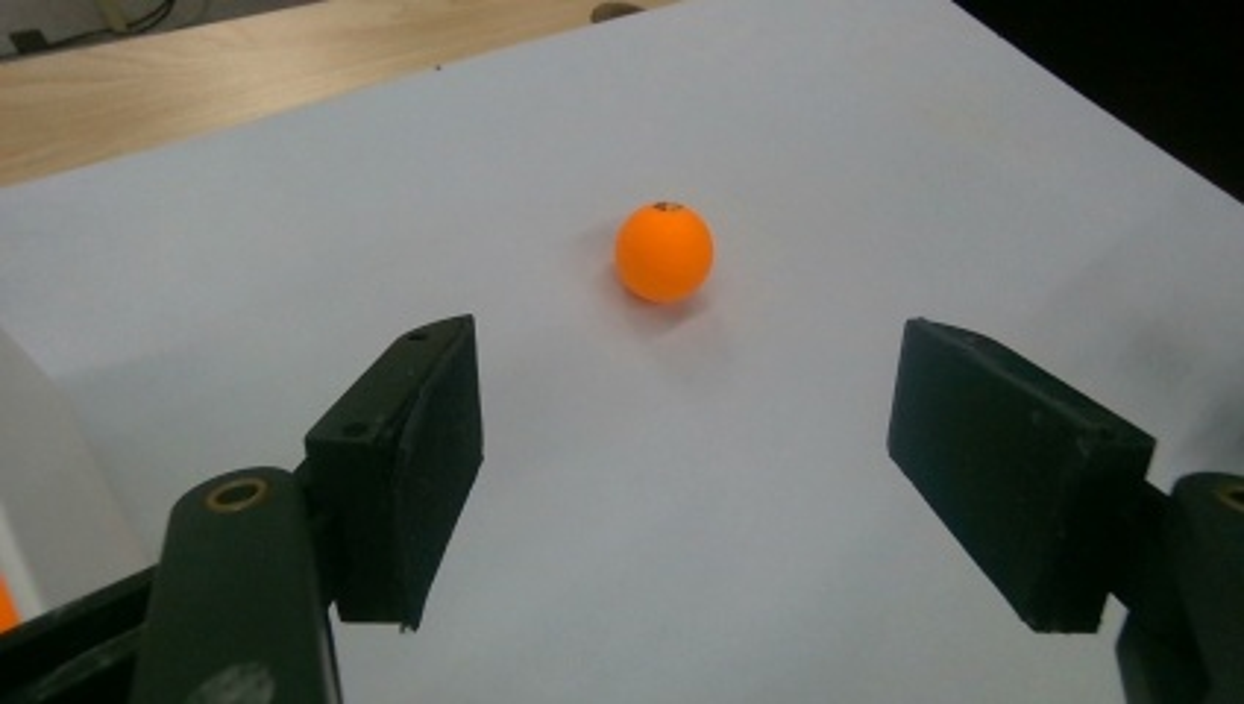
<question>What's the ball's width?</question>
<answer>Approximately 1.6 inches.</answer>
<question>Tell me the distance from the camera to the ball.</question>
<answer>Approximately 9.7 inches.</answer>
